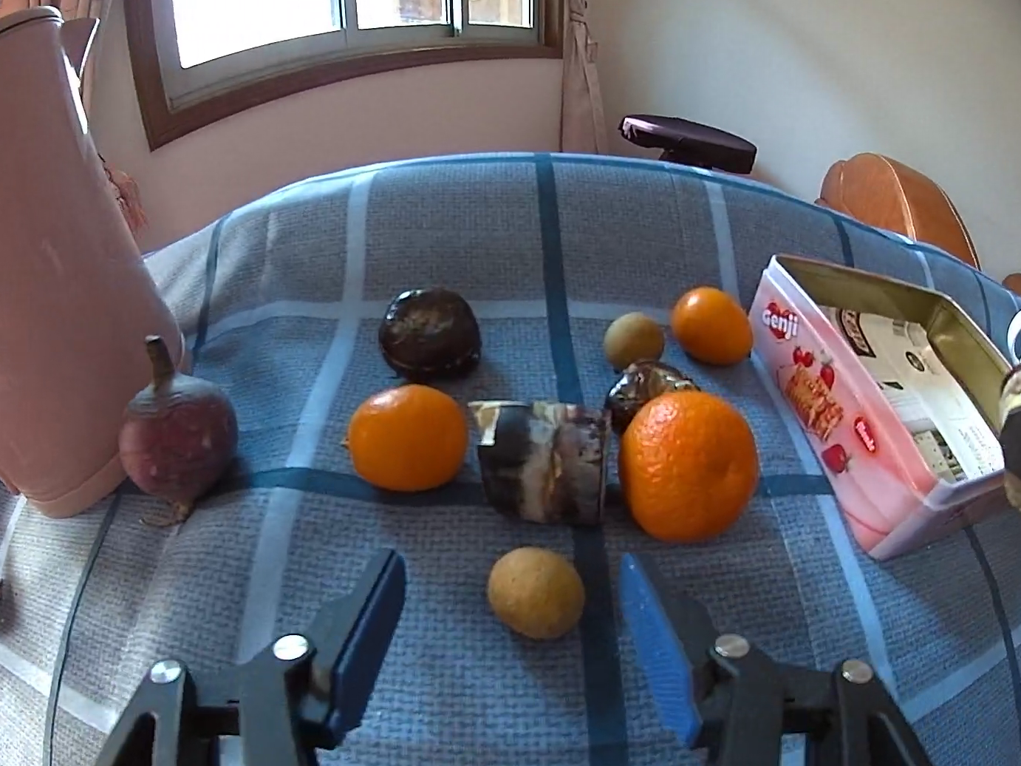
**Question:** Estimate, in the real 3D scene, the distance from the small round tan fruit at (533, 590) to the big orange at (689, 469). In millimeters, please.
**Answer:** 55

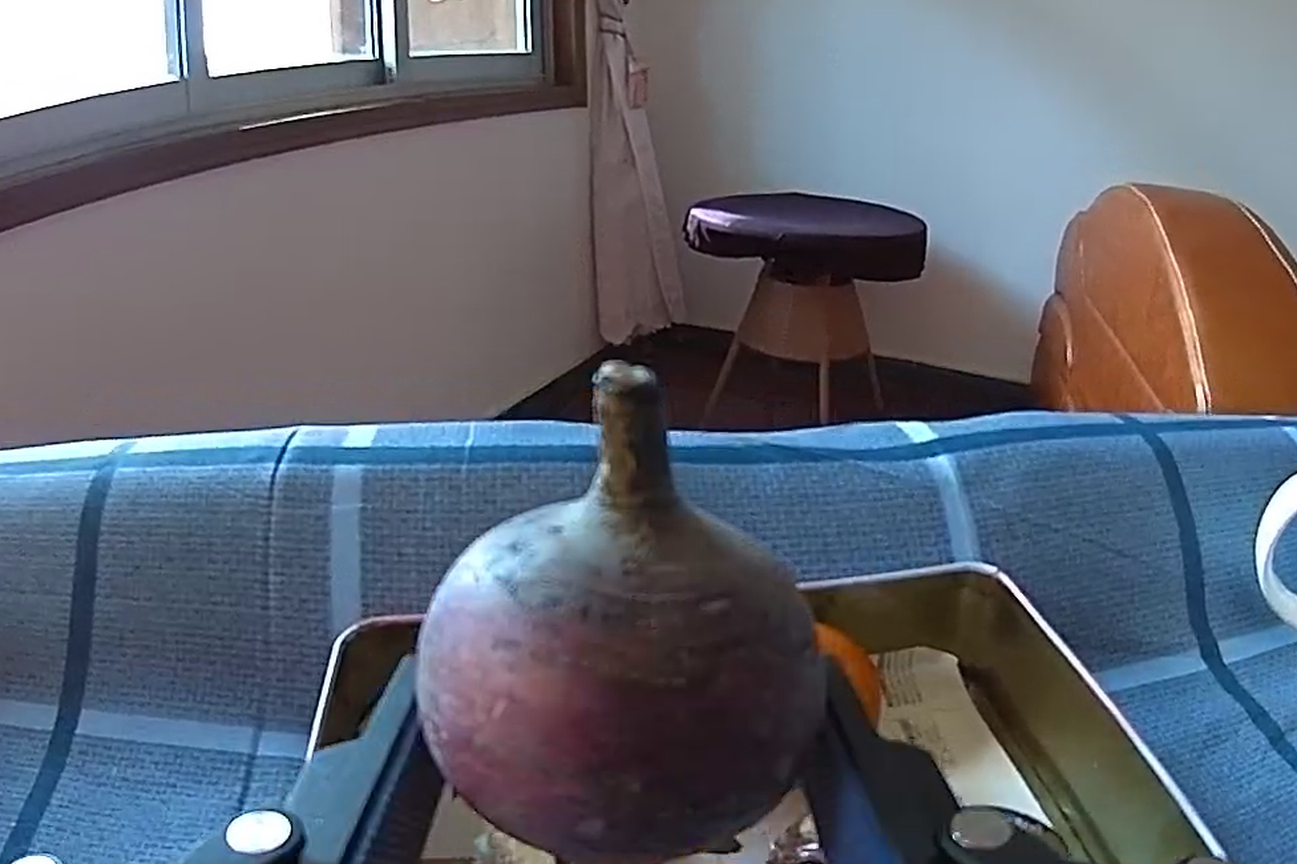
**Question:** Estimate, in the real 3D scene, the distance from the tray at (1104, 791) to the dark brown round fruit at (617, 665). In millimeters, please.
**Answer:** 172

